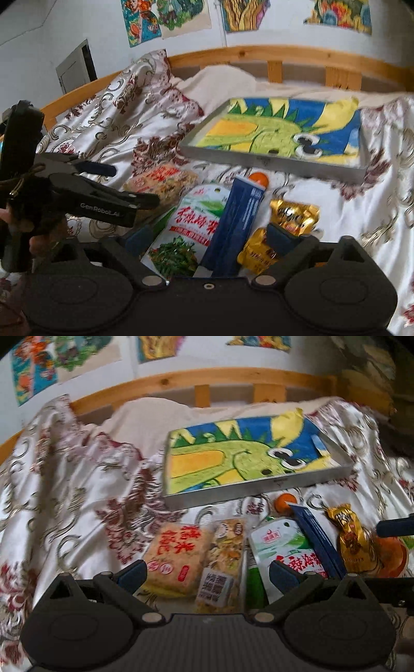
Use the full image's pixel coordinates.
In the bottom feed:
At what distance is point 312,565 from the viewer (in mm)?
172

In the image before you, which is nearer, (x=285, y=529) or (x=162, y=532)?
(x=285, y=529)

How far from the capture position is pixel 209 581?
168 millimetres

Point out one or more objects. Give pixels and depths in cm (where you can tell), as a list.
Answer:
- dark blue box (318, 537): 20.4 cm
- green-white seaweed pouch (281, 550): 19.0 cm
- nut bar (224, 563): 17.9 cm
- metal tray (259, 488): 29.2 cm
- orange ball (284, 501)
- gold wrapped snack (349, 537): 20.3 cm

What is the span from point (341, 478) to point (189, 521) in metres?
0.287

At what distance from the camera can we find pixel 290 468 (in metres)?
0.337

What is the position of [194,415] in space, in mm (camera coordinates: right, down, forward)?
(-39, -272, 473)

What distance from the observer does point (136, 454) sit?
0.413 meters

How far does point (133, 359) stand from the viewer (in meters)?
0.429

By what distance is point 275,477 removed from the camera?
0.907 feet

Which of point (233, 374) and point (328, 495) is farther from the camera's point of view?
point (233, 374)

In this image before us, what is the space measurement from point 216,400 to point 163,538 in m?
0.499

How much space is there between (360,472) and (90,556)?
1.582ft

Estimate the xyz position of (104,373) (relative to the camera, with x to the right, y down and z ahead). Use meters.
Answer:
(-0.346, -0.474, 0.435)

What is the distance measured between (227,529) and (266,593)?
0.081 m

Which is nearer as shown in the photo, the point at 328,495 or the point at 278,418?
the point at 328,495

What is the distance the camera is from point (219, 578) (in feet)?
0.549

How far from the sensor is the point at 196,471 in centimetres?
36.9
